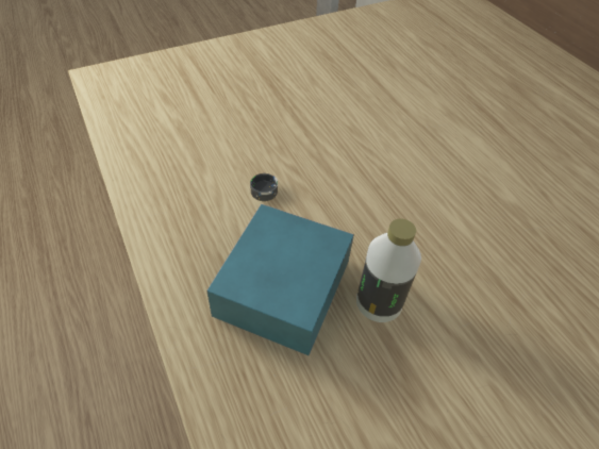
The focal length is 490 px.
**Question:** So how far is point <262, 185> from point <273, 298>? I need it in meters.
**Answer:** roughly 0.259 metres

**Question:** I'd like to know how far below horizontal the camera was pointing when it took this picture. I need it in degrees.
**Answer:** roughly 50 degrees

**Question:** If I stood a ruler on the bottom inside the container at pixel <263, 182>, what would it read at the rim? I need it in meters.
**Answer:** roughly 0.015 metres

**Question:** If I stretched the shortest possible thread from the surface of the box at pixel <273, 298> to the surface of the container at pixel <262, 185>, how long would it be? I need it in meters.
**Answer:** roughly 0.063 metres

